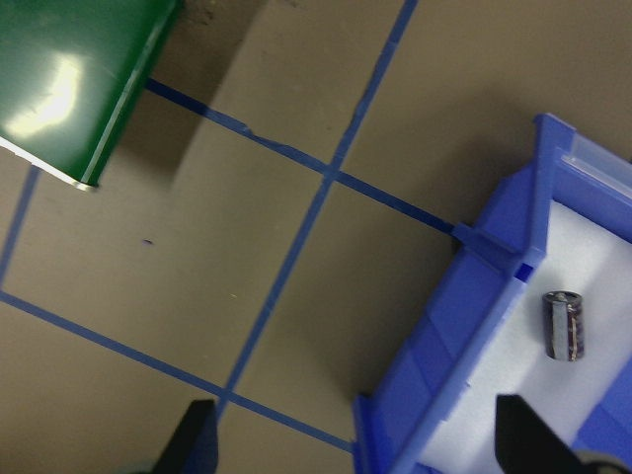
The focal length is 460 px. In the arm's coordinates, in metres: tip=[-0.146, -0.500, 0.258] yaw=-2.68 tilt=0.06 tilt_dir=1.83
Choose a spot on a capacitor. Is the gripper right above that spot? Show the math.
Capacitor: pixel (563, 305)
Where the gripper would land: (335, 257)
Offset right in the picture ≈ 0.200 m
Offset up in the picture ≈ -0.040 m
Picture right, in the arm's axes = (cos(yaw), sin(yaw)) = (cos(-2.68), sin(-2.68)) = (-0.895, -0.445)
Picture up, in the arm's axes = (-sin(yaw), cos(yaw)) = (0.445, -0.895)
Move = offset right × picture right + offset up × picture up = 0.200 × (-0.895, -0.445) + (-0.040) × (0.445, -0.895) = (-0.197, -0.053) m
Target = tip + move = (-0.146, -0.500) + (-0.197, -0.053) = (-0.343, -0.553) m
Length of the move = √((-0.197)² + (-0.053)²) = 0.204 m
Lined up (within 0.02 m)? 0.204 ≥ 0.02, so no
